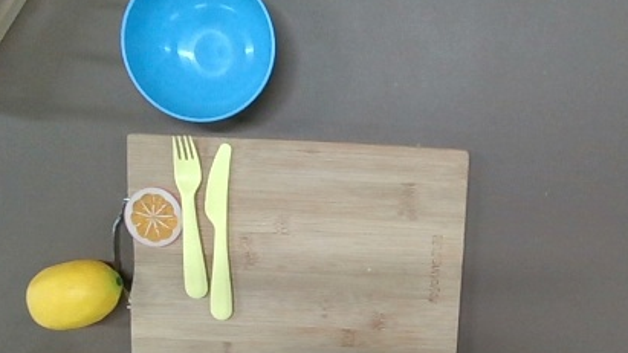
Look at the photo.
How wide is the orange slice where the fingers would close on it?
1: 0.506 meters 2: 0.055 meters 3: 0.116 meters 4: 0.242 meters

2

I want to know how far the orange slice is from the camera.
1: 1.244 meters 2: 0.573 meters

2

How far away from the viewer does the yellow knife sit?
1: 0.572 meters 2: 1.243 meters 3: 2.700 meters 4: 5.863 meters

1

Checking: how far is the yellow knife at pixel (216, 204) from the orange slice at pixel (150, 216)?
1: 0.066 meters 2: 0.124 meters

1

